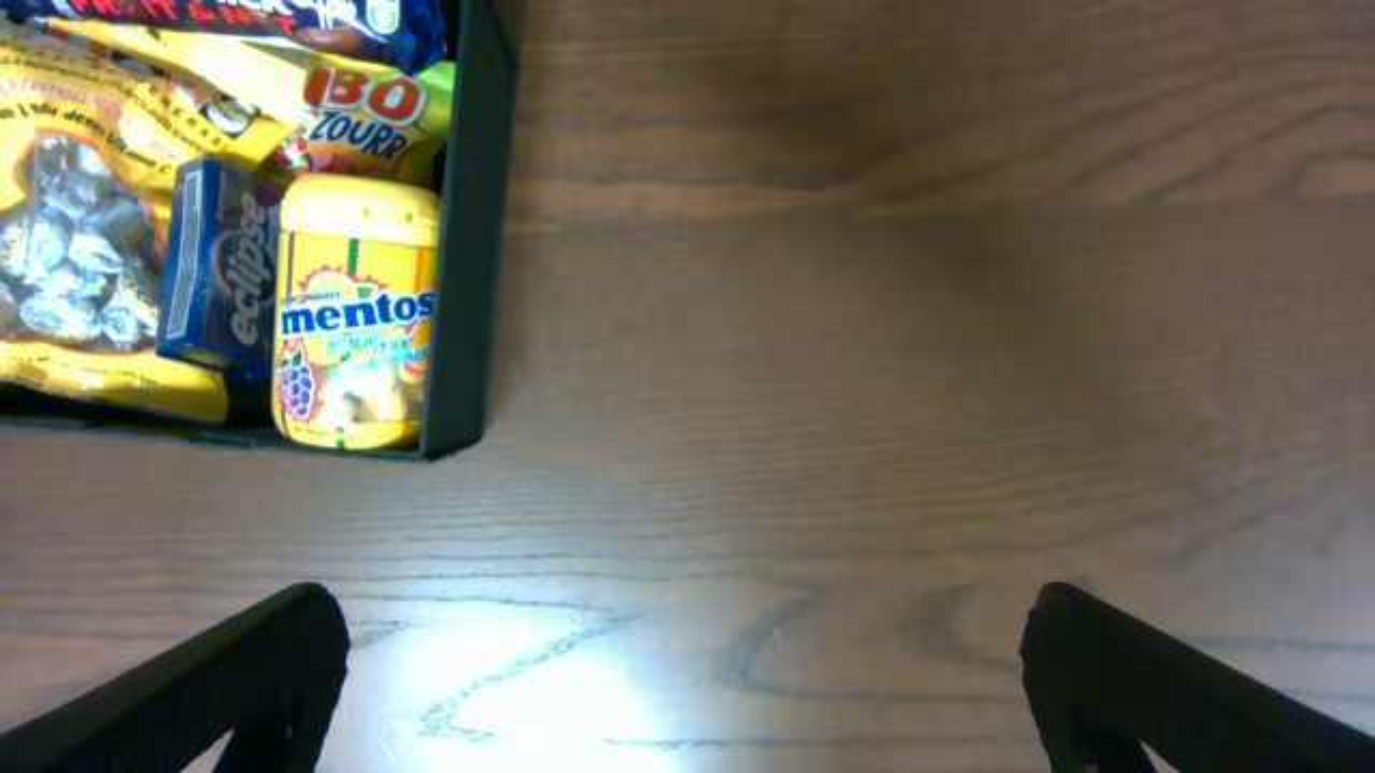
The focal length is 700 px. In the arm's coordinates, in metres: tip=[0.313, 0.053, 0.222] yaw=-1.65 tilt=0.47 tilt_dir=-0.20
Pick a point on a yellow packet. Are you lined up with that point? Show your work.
Yellow packet: at (108, 125)
Where the gripper would land: (654, 476)
Gap right in the picture ~ -0.201 m
Gap up in the picture ~ 0.134 m
Picture right, in the arm's axes = (cos(yaw), sin(yaw)) = (cos(-1.65), sin(-1.65)) = (-0.079, -0.997)
Picture up, in the arm's axes = (-sin(yaw), cos(yaw)) = (0.997, -0.079)
Move = gap right * picture right + gap up * picture up = -0.201 * (-0.079, -0.997) + 0.134 * (0.997, -0.079) = (0.149, 0.190) m
Target = tip + move = (0.313, 0.053) + (0.149, 0.190) = (0.462, 0.243) m
Distance to move = sqrt(0.149**2 + 0.190**2) = 0.241 m
Lined up (within 0.02 m)? 0.241 >= 0.02, so no
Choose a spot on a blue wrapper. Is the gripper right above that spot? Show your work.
Blue wrapper: at (226, 207)
Where the gripper would land: (654, 476)
Gap right in the picture ~ -0.162 m
Gap up in the picture ~ 0.107 m
Picture right, in the arm's axes = (cos(yaw), sin(yaw)) = (cos(-1.65), sin(-1.65)) = (-0.079, -0.997)
Picture up, in the arm's axes = (-sin(yaw), cos(yaw)) = (0.997, -0.079)
Move = gap right * picture right + gap up * picture up = -0.162 * (-0.079, -0.997) + 0.107 * (0.997, -0.079) = (0.119, 0.153) m
Target = tip + move = (0.313, 0.053) + (0.119, 0.153) = (0.432, 0.206) m
Distance to move = sqrt(0.119**2 + 0.153**2) = 0.194 m
Lined up (within 0.02 m)? 0.194 >= 0.02, so no
